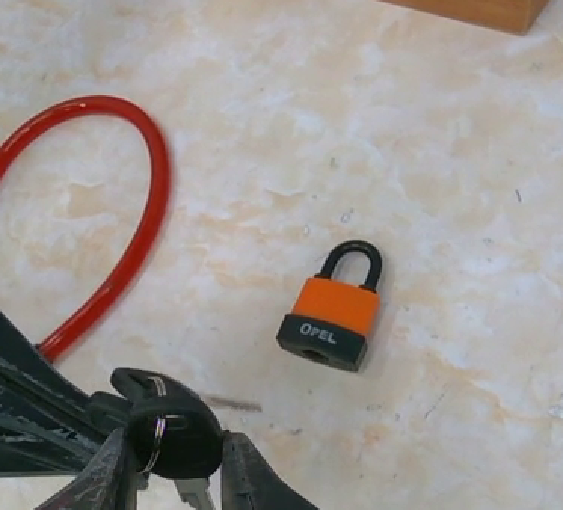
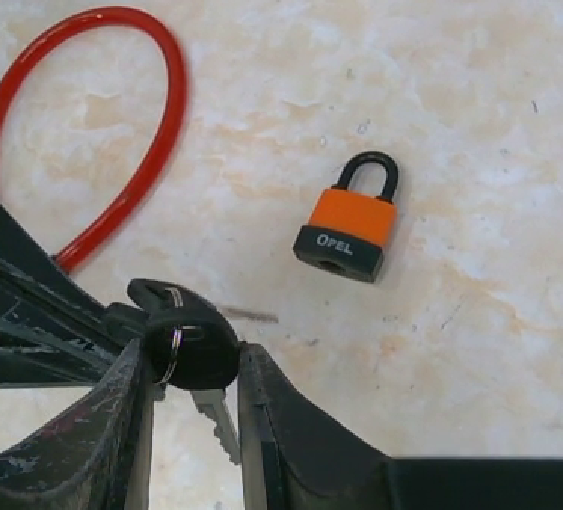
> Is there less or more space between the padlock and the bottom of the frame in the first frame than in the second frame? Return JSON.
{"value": "less"}
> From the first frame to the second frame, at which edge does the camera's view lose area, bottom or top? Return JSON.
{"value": "top"}
